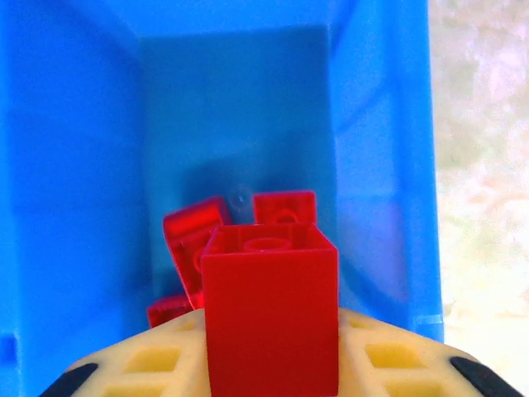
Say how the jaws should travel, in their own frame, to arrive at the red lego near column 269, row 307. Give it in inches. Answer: 0.0 left; 0.8 up; 0.6 back
